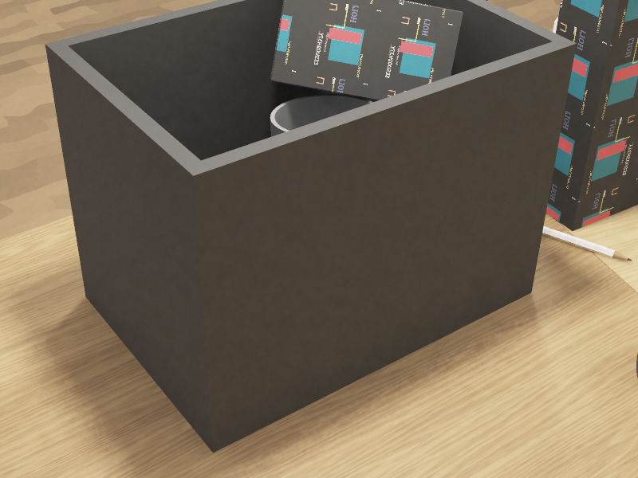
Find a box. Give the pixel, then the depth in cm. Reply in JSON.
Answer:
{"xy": [364, 45], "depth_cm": 69.3}

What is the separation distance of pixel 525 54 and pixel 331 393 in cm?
27.2

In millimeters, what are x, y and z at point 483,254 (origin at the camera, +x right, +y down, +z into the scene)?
(123, 12, 739)

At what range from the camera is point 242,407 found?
2.163ft

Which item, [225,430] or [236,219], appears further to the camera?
[225,430]

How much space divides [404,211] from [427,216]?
24 mm

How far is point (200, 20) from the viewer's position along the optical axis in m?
0.716

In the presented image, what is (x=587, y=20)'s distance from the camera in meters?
0.783

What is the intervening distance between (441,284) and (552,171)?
0.390 ft

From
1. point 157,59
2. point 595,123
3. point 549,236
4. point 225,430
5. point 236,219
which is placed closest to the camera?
point 236,219

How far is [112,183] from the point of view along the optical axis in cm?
64.8

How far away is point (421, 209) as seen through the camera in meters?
0.668

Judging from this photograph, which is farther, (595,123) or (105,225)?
(595,123)

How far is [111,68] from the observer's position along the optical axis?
0.692 m

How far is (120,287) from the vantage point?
71.0cm

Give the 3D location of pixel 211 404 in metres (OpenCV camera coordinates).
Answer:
(-0.069, 0.107, 0.639)

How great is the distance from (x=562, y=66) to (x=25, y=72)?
7.033 ft

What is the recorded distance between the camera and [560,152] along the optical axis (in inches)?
33.76
